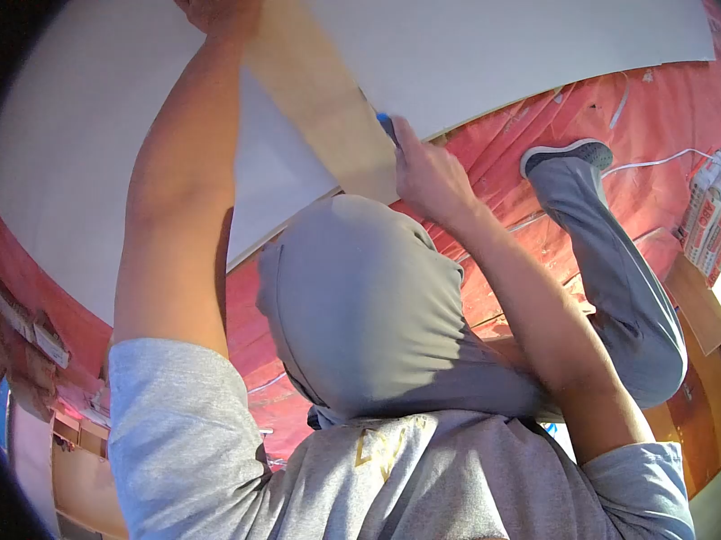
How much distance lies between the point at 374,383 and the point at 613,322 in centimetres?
37.7

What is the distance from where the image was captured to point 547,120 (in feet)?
1.322

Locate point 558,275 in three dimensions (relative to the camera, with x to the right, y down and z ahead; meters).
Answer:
(0.665, 0.015, 0.767)

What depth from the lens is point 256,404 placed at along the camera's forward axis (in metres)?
1.273

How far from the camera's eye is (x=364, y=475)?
0.146 meters

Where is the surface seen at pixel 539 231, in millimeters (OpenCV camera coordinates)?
(475, -109, 630)

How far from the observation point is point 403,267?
0.167m

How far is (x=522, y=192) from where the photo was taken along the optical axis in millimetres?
541

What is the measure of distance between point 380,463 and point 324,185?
0.455 metres

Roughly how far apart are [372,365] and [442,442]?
0.105 meters

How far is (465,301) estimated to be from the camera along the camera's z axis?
2.941 feet

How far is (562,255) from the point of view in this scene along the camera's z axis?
0.712 metres

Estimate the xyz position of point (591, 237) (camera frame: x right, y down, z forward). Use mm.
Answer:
(381, -59, 342)

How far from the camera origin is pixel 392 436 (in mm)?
183

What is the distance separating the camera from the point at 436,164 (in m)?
0.302

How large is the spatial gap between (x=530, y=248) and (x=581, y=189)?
334mm
